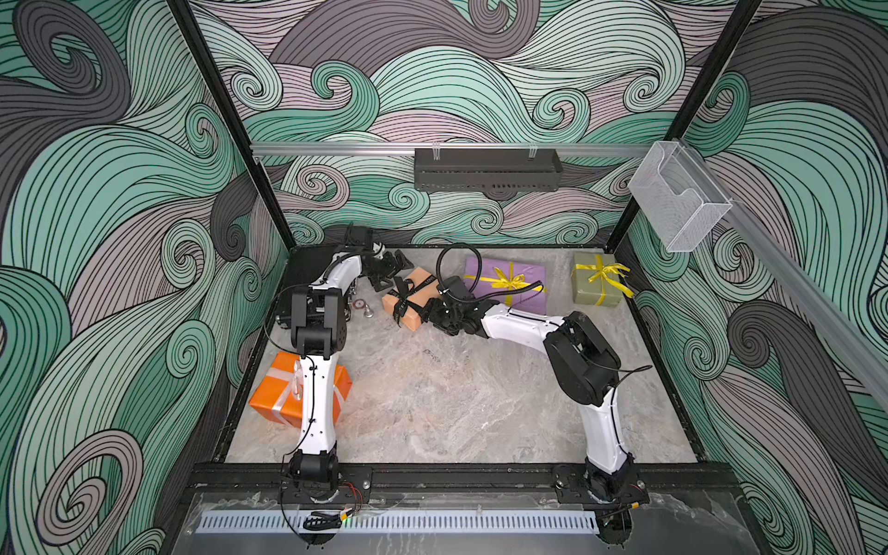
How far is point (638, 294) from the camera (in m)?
1.130
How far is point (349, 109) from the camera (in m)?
0.903
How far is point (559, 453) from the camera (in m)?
0.799
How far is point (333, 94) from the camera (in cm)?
87.5
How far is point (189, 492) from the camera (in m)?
0.741
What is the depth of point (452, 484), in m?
0.759
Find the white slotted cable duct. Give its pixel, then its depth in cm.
(251, 521), 71.0 cm
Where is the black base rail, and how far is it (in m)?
(208, 484), 0.759 m
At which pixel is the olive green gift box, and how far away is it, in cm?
(596, 278), 105.4 cm
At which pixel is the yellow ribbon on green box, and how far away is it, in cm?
(605, 273), 106.2 cm
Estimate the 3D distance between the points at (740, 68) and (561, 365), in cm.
80.7
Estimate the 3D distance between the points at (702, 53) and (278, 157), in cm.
114.5
